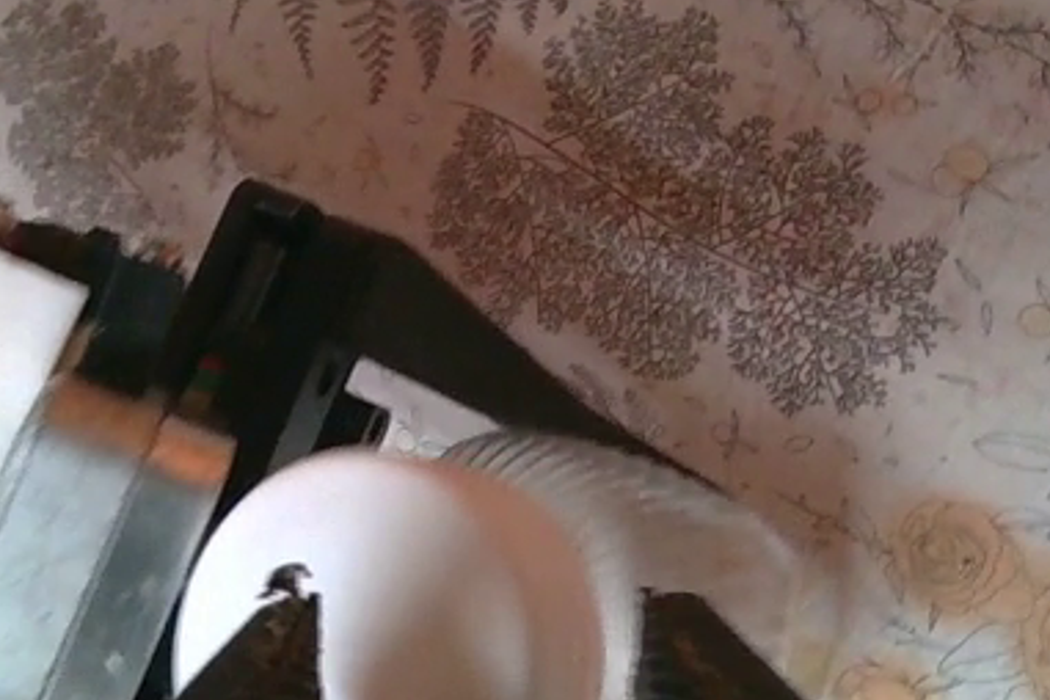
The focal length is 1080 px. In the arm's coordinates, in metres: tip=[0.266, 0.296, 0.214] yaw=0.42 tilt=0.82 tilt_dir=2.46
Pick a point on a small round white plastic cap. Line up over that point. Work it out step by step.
Small round white plastic cap: at (461, 613)
Where the gripper would land: (506, 644)
Gap right in the image ~ -0.003 m
Gap up in the image ~ 0.003 m
Image right, in the arm's axes = (cos(yaw), sin(yaw)) = (cos(0.42), sin(0.42)) = (0.913, 0.408)
Image up, in the arm's axes = (-sin(yaw), cos(yaw)) = (-0.408, 0.913)
Move = gap right * image right + gap up * image up = -0.003 * (0.913, 0.408) + 0.003 * (-0.408, 0.913) = (-0.004, 0.002) m
Target = tip + move = (0.266, 0.296) + (-0.004, 0.002) = (0.262, 0.298) m
Length of the move = sqrt((-0.004)**2 + 0.002**2) = 0.004 m
Lined up before the move (within 0.02 m)? 0.004 < 0.02, so yes
